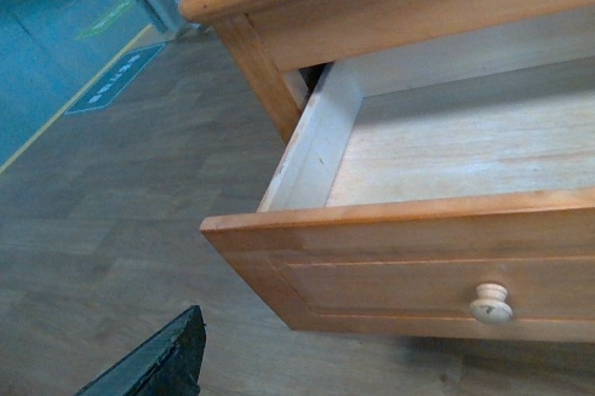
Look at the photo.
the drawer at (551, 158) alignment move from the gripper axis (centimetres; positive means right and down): [+15, +9]
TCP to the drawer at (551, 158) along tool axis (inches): 11
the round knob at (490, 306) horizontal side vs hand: right
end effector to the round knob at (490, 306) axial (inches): 6
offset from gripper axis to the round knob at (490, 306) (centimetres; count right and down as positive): [+7, +12]
